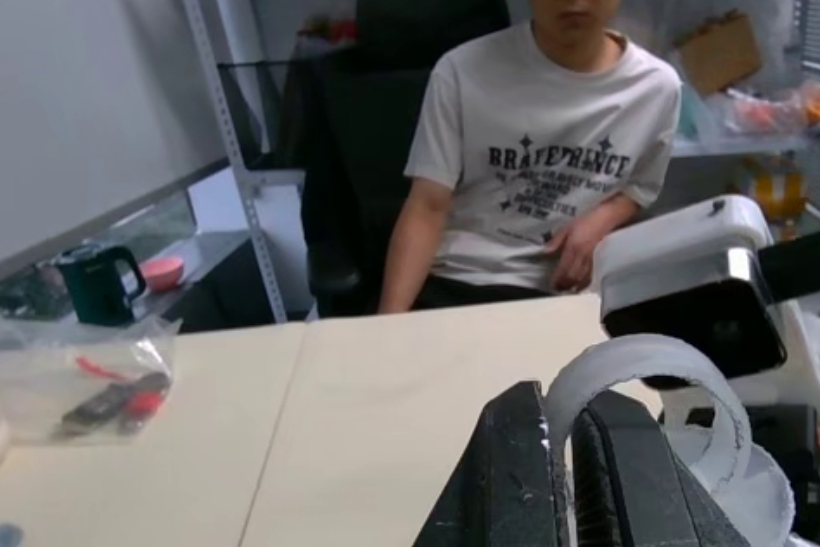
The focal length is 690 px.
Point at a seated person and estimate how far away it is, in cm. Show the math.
Location: (535, 125)
Endpoints: (420, 106), (669, 160)
Size in pixels = √((669 - 420)² + (160 - 106)²) = 255 px
True size ≈ 44.3 cm
Depth = focal length · true size / size in pixels = 690 · 44.3 / 255 = 119.9 cm
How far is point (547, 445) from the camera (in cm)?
7.9
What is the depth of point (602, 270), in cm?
21.4
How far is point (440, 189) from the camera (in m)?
1.127
